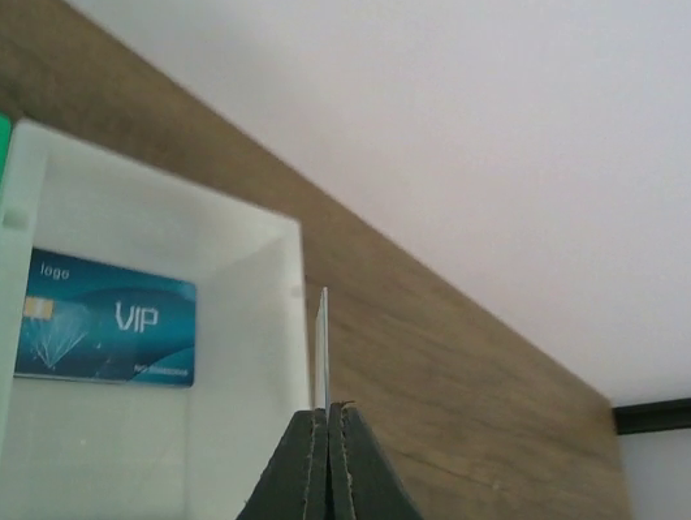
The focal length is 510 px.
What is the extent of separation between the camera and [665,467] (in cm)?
66.4

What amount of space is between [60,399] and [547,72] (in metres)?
0.30

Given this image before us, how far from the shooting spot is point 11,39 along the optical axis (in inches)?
9.72

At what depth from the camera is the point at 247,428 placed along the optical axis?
22.8 centimetres

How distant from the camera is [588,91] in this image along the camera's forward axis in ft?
0.99

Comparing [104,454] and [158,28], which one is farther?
[158,28]

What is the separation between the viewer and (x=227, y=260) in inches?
9.24

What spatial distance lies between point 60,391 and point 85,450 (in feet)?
0.09

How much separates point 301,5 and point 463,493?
14.11 inches

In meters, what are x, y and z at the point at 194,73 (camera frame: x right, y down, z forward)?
(-0.095, -0.117, 0.316)

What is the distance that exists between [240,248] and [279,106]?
0.466 ft

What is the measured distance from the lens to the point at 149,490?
223 mm

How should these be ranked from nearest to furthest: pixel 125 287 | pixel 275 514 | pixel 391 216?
pixel 275 514, pixel 125 287, pixel 391 216

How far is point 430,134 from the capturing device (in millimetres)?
342

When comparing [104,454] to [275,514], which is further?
[104,454]

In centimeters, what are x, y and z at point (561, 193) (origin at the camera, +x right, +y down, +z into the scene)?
(15.7, -4.9, 37.6)

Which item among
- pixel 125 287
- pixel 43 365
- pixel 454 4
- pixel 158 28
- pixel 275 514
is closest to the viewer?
pixel 275 514

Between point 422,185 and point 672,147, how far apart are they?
16.2 cm

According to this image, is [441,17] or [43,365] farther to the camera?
[441,17]

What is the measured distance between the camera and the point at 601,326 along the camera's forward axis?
1.751ft

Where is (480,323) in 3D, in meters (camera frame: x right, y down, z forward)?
(0.133, 0.063, 0.507)

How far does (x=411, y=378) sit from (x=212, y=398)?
18.7 centimetres

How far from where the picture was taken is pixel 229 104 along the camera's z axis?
1.096 ft
